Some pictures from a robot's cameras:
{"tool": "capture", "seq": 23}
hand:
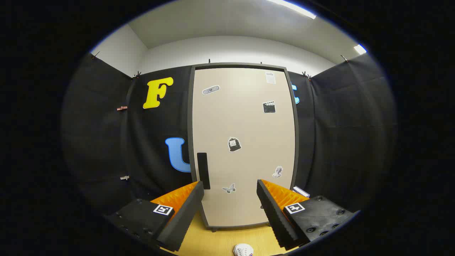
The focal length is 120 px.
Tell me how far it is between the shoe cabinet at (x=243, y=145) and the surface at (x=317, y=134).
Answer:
95.0 cm.
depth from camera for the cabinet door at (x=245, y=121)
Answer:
34.2 cm.
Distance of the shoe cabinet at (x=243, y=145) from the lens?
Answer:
34.0 cm.
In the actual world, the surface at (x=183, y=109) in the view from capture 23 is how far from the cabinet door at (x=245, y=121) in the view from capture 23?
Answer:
63.9 cm.
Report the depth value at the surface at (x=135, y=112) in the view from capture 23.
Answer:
74.5 cm.
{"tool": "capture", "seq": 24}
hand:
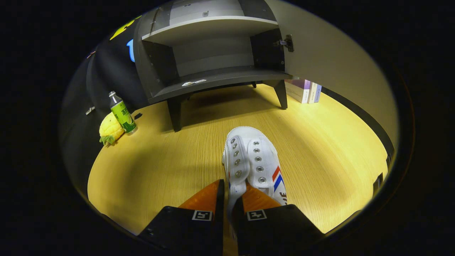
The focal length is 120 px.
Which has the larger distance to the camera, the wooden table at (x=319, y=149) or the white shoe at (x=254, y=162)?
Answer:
The wooden table.
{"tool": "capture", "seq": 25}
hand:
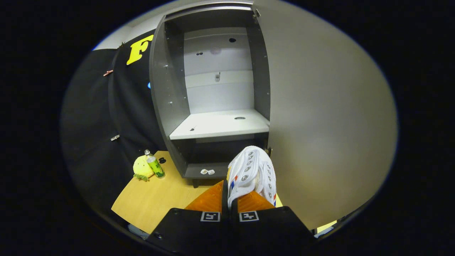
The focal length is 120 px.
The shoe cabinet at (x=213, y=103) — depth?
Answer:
58.3 cm.
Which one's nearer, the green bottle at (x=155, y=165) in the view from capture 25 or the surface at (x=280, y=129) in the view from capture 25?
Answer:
The surface at (x=280, y=129) in the view from capture 25.
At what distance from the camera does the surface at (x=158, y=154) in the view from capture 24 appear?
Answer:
22.5 cm.
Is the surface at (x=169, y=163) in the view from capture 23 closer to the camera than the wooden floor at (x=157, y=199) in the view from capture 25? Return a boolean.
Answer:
False
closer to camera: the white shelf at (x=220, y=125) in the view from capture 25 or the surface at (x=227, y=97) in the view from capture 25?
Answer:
The white shelf at (x=220, y=125) in the view from capture 25.
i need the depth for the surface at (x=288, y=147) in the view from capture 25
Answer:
26.3 cm.
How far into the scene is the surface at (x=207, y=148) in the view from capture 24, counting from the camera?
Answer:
23.1 cm.
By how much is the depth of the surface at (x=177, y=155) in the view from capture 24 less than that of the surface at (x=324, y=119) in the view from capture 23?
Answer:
58.5 cm.
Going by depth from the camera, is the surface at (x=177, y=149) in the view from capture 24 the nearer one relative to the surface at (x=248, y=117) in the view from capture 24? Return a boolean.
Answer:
True
